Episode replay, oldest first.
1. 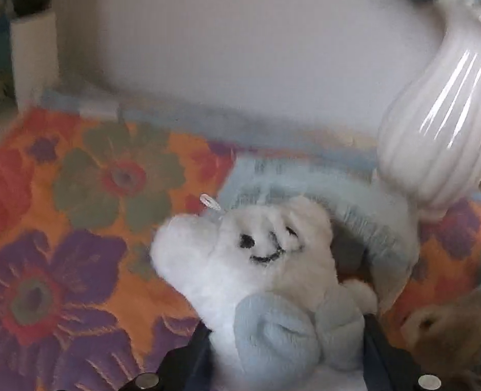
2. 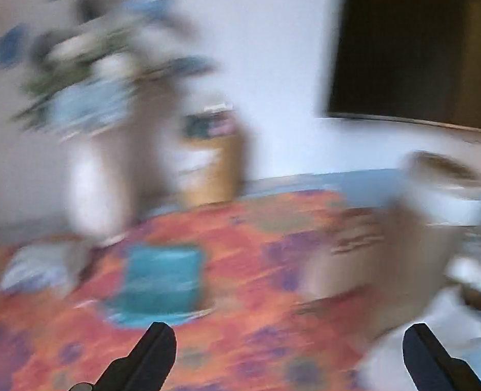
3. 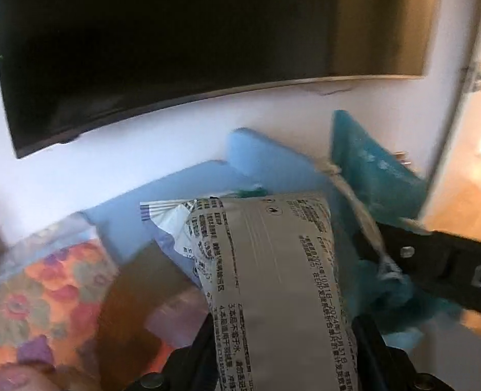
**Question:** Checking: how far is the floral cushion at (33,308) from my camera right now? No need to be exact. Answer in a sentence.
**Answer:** The floral cushion at (33,308) appears at a camera distance of 293 mm.

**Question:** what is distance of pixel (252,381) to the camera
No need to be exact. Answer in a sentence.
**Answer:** In camera coordinates, pixel (252,381) has a depth of 74 mm.

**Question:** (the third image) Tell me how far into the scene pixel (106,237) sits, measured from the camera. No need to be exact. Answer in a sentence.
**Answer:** Pixel (106,237) lies at roughly 400 mm from the camera.

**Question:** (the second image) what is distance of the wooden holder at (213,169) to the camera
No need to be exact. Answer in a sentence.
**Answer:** The wooden holder at (213,169) appears at a camera distance of 473 mm.

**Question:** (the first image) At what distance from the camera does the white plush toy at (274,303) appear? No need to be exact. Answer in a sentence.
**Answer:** The camera's distance to the white plush toy at (274,303) comes out to 86 mm.

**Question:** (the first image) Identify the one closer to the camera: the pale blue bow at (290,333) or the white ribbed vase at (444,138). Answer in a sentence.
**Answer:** Out of the pale blue bow at (290,333) and the white ribbed vase at (444,138), closest to the camera is the pale blue bow.

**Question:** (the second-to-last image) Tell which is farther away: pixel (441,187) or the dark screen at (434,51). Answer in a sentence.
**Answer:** Of pixel (441,187) and the dark screen at (434,51), the one farther from the camera is the dark screen at (434,51).

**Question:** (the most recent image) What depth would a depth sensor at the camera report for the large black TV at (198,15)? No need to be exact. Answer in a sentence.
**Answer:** In camera coordinates, the large black TV at (198,15) has a depth of 331 mm.

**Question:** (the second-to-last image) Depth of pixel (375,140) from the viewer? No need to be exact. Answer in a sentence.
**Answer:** Pixel (375,140) has a depth from the camera of 666 mm.

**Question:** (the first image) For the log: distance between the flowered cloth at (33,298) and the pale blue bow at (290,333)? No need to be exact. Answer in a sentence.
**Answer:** Taking depth into account, the flowered cloth at (33,298) and the pale blue bow at (290,333) are 131 mm apart.

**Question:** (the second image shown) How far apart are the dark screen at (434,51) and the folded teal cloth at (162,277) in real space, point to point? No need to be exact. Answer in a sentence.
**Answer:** The dark screen at (434,51) and the folded teal cloth at (162,277) sit about 609 mm from each other.

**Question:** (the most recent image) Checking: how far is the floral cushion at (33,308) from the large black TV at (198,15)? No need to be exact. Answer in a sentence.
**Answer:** Measured in 3D, the distance from the floral cushion at (33,308) to the large black TV at (198,15) is 384 mm.

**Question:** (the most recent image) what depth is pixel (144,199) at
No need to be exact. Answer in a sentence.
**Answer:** Pixel (144,199) appears at a camera distance of 479 mm.

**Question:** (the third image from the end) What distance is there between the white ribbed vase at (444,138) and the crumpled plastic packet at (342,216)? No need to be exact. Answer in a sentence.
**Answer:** The segment joining the white ribbed vase at (444,138) and the crumpled plastic packet at (342,216) has a length of 105 mm.

